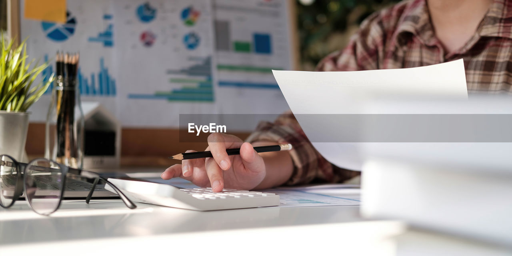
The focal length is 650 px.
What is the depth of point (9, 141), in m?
1.001
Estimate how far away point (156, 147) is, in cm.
156.6
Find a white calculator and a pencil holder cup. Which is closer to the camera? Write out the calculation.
White calculator: pixel (191, 196), depth ≈ 73.8 cm
Pencil holder cup: pixel (65, 125), depth ≈ 121.0 cm
Compare the depths: 73.8 < 121.0
Closer: white calculator
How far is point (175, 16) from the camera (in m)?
1.624
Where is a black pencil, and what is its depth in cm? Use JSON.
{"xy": [231, 152], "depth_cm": 86.3}
